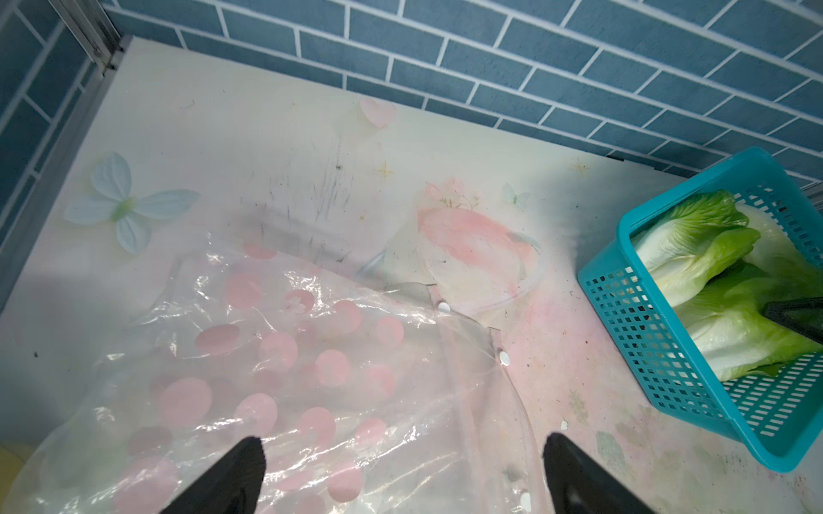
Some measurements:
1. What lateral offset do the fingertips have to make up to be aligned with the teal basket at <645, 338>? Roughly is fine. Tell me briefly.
Maybe 11 inches right.
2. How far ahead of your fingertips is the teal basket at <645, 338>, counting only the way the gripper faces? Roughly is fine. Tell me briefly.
Around 8 inches forward.
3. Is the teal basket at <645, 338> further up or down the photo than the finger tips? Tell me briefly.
In the photo, the teal basket at <645, 338> appears further up.
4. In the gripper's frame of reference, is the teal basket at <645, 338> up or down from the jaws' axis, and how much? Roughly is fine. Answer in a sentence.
Go 5 inches down.
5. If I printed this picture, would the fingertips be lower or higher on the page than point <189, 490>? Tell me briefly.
In the picture, the fingertips appear higher than point <189, 490>.
